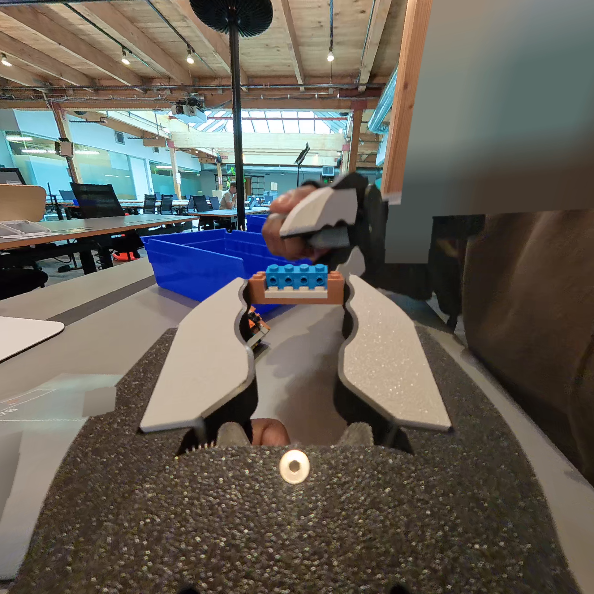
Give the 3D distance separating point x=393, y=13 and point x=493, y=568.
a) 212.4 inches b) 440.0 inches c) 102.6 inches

a)

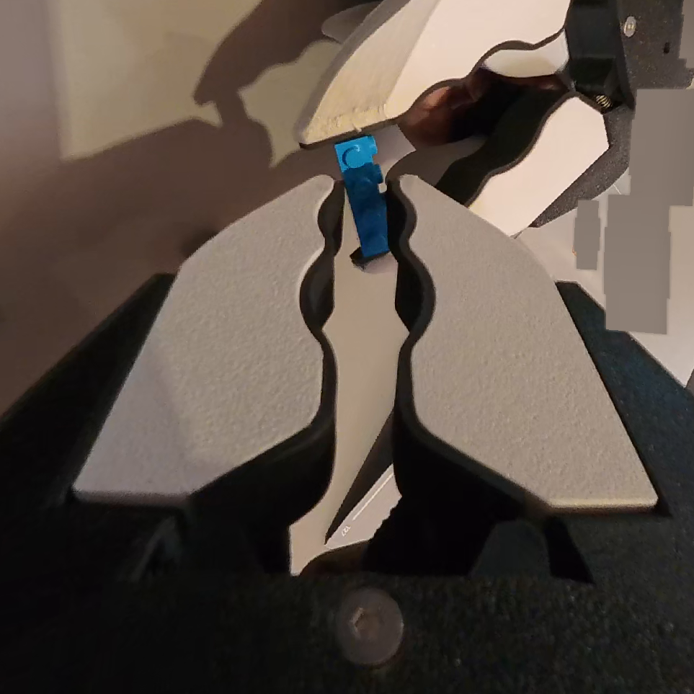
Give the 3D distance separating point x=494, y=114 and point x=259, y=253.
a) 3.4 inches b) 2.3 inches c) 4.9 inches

c)

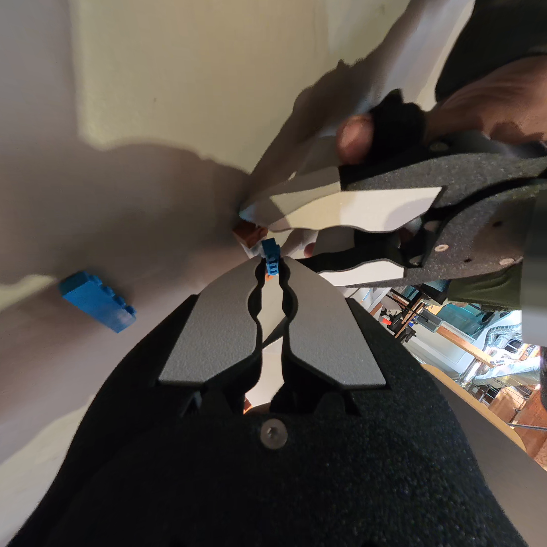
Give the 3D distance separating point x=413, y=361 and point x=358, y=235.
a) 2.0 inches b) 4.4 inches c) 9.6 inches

b)

